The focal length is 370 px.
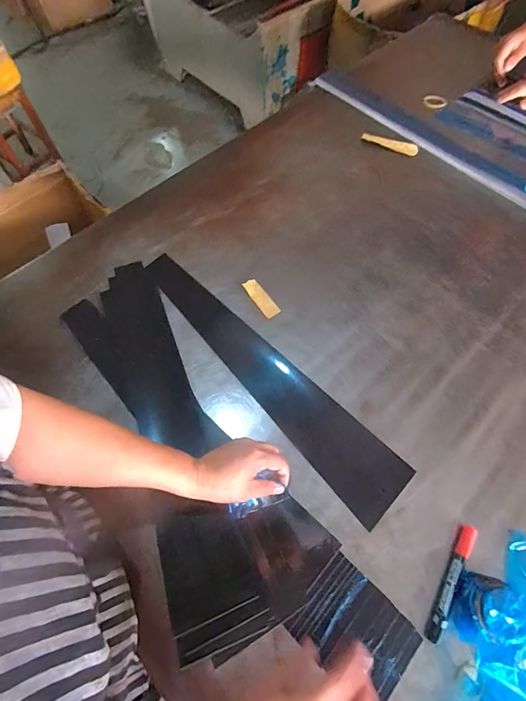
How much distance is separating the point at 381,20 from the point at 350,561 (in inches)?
86.18

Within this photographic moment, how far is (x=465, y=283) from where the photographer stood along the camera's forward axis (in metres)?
0.644

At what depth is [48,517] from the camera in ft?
0.862

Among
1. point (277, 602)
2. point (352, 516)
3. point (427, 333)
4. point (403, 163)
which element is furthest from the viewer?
point (403, 163)

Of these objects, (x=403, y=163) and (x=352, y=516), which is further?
(x=403, y=163)

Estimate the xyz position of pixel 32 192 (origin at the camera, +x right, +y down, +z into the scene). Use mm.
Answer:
(-630, -432, 983)

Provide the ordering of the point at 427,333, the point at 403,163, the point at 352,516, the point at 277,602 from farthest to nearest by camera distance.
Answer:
the point at 403,163 > the point at 427,333 > the point at 352,516 > the point at 277,602

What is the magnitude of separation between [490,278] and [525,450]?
0.979 ft

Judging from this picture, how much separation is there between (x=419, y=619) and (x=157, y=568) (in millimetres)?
323

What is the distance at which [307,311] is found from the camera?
2.051 ft

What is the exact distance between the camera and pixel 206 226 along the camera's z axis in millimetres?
713

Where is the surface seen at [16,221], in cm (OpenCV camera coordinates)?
(-69.4, -36.3, 101.3)

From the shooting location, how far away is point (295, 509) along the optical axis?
0.483 m

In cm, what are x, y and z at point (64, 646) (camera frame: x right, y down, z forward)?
(-12.5, 18.7, 23.2)

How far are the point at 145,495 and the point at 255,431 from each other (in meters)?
0.172

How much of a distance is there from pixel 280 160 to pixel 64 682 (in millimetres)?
866

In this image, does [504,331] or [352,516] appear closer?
[352,516]

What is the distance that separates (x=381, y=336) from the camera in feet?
1.980

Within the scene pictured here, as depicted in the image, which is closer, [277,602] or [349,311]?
[277,602]

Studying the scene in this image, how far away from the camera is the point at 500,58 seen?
2.749ft

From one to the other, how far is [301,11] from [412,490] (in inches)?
75.45

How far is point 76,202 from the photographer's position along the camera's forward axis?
1.044m

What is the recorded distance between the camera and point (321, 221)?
706 mm
